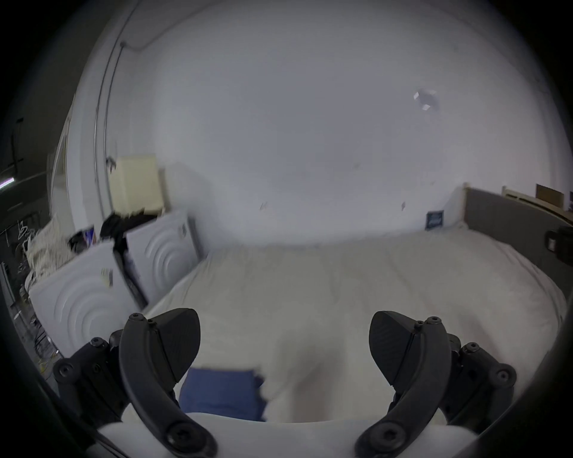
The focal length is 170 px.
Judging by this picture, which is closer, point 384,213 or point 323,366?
point 323,366

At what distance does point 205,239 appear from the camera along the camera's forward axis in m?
1.33

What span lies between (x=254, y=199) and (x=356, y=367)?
108.8 centimetres

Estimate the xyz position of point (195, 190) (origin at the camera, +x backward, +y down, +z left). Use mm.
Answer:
(-1208, -311, 729)

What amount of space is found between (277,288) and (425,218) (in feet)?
3.80

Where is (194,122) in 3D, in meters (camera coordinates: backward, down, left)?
(-1.021, -0.840, 0.718)

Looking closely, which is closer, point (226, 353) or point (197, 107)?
point (226, 353)

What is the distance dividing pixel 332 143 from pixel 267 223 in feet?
2.27

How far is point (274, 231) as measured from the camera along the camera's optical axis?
1201 millimetres

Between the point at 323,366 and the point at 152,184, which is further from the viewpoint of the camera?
the point at 152,184

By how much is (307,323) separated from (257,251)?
0.65m

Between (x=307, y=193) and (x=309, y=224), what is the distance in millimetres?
209

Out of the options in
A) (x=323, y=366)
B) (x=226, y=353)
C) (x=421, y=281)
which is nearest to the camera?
(x=323, y=366)

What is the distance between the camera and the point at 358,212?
1.06m

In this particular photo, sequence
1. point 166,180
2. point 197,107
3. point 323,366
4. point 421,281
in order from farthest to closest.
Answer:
point 166,180
point 197,107
point 421,281
point 323,366

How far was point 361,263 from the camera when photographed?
2.486 feet

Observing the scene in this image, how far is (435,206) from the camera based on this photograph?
3.091 feet

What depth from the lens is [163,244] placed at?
88.6cm

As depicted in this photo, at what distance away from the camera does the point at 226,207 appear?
121.0 cm

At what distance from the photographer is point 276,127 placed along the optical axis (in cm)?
97.0

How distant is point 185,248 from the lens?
1.09m

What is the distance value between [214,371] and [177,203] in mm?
1363

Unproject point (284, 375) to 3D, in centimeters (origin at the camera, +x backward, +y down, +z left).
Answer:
(-31.7, 35.8, 0.6)
